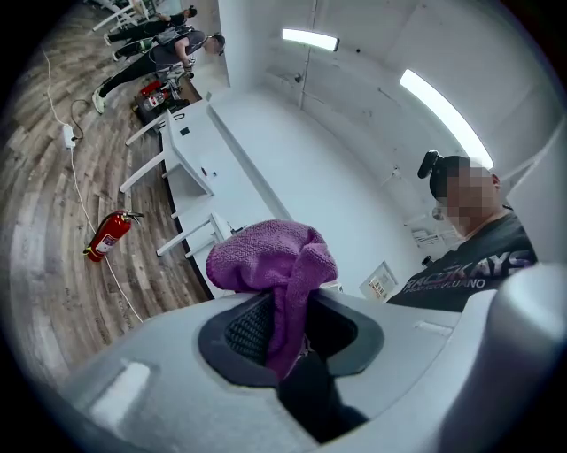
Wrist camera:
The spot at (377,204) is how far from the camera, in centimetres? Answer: 177 cm
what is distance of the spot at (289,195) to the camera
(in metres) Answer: 1.71 m
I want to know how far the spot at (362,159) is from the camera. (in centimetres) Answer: 189 cm
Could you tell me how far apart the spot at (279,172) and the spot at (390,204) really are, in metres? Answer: 1.78 m
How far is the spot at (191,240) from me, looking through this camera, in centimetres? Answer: 159 cm
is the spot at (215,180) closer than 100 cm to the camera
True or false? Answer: False
